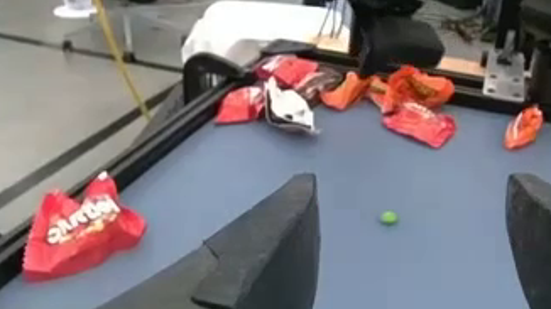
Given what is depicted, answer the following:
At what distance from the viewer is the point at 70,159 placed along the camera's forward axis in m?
2.237

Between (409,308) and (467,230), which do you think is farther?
(467,230)

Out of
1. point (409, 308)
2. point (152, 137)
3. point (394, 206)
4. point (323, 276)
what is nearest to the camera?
point (409, 308)

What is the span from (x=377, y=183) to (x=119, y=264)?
0.226 meters

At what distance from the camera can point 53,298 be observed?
386 mm

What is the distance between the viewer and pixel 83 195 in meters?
0.439

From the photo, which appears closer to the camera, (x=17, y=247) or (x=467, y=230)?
(x=17, y=247)

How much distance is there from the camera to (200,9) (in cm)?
381.5

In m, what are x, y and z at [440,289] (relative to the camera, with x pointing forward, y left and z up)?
(0.382, -0.117, -0.096)

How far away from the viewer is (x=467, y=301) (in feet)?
1.215

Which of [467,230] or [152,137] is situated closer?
[467,230]

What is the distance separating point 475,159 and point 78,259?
1.203ft

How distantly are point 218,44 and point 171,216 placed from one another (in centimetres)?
134.4

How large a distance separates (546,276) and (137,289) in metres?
0.060

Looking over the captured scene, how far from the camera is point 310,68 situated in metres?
0.689

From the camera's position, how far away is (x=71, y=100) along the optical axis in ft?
8.848

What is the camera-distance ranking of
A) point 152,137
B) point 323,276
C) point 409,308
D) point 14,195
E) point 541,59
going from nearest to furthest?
point 409,308 → point 323,276 → point 152,137 → point 541,59 → point 14,195

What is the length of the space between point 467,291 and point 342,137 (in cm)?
23.6

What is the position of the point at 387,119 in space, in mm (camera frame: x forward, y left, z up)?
(601, -126, 39)

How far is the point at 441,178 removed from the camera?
0.509m

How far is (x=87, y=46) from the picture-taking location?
3.311 metres

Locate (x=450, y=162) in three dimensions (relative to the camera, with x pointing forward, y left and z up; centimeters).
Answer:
(53.1, -17.5, -0.9)

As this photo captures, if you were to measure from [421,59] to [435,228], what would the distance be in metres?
0.153
